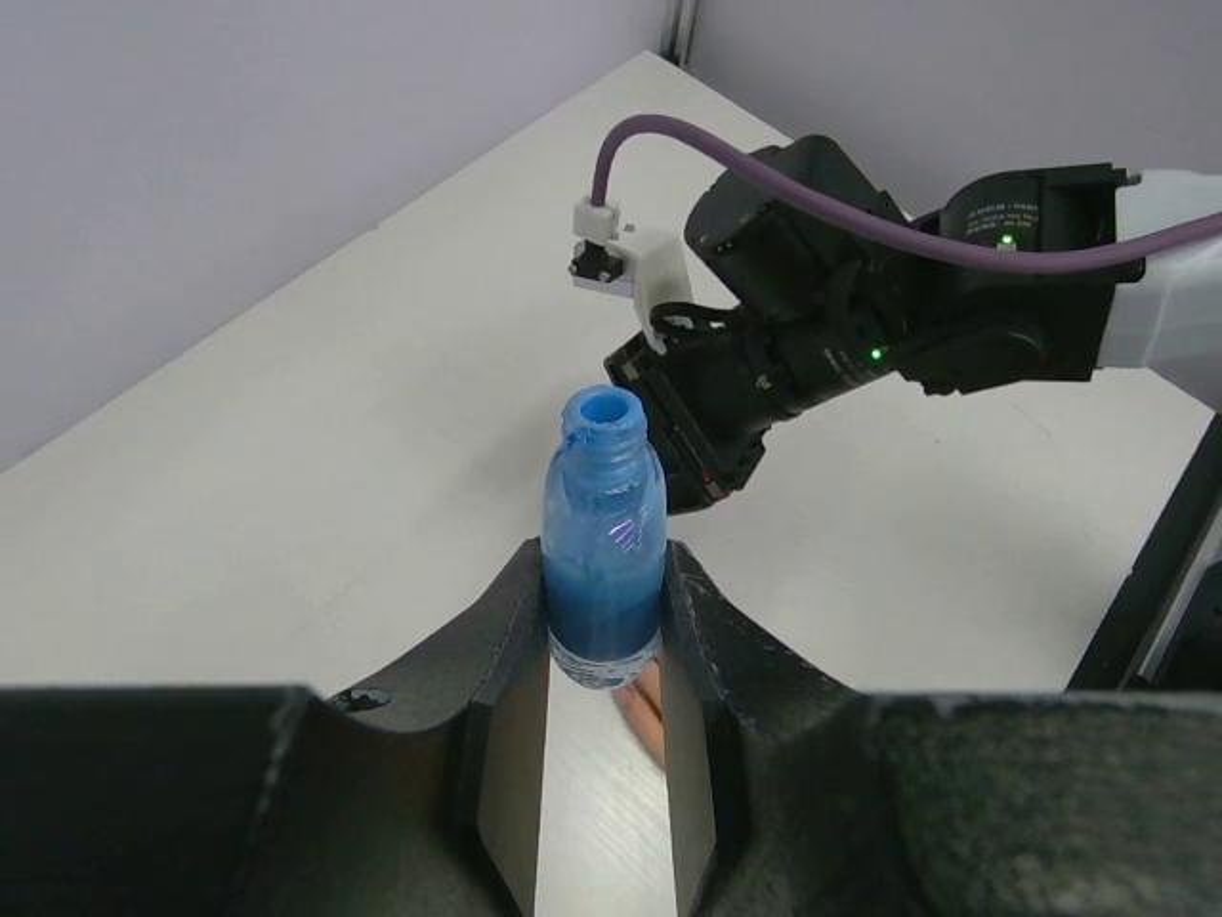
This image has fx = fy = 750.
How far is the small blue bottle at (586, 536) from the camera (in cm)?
11.7
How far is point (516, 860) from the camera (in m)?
0.090
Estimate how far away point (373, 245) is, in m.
0.684
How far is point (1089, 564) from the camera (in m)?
0.605
